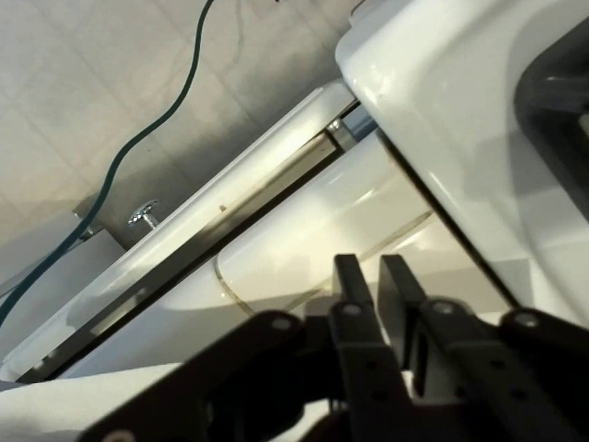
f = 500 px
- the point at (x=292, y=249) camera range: 0.8 ft
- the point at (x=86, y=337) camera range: 1.2 ft
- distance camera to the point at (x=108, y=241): 4.5 ft
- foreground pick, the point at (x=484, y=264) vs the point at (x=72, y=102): the point at (x=484, y=264)
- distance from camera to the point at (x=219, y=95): 4.0 ft
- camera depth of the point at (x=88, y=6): 4.0 ft
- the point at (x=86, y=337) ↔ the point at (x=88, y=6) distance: 3.6 ft
